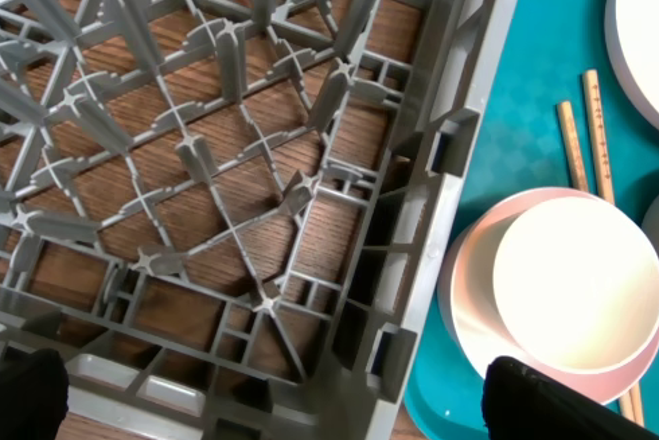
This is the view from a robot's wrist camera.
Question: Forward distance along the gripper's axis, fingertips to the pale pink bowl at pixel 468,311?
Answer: Around 11.3 centimetres.

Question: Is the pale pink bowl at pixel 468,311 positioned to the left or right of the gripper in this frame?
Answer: Right.

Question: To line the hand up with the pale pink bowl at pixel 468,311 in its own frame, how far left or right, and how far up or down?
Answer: Right 10.1 centimetres and down 7.1 centimetres.

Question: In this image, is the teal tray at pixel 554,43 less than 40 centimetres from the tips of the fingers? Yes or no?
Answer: Yes.

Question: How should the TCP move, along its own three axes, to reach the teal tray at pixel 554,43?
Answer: Right 18.7 centimetres, up 5.0 centimetres and forward 24.3 centimetres.

